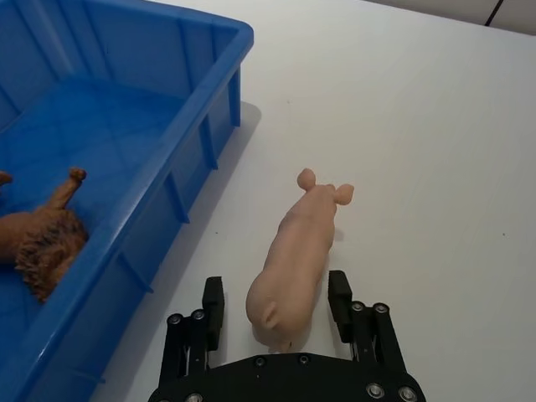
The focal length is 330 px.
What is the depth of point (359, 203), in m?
0.225
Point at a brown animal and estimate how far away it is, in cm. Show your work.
Pixel: (43, 239)
Edges: (16, 269), (84, 171)
Apparent size = sqrt((84 - 16)**2 + (269 - 171)**2) = 119 px
Actual size ~ 5.9 cm
Depth = focal length * actual size / apparent size = 330 * 5.9 / 119 = 16.4 cm
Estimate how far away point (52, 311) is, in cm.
10.8
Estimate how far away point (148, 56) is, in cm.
25.0
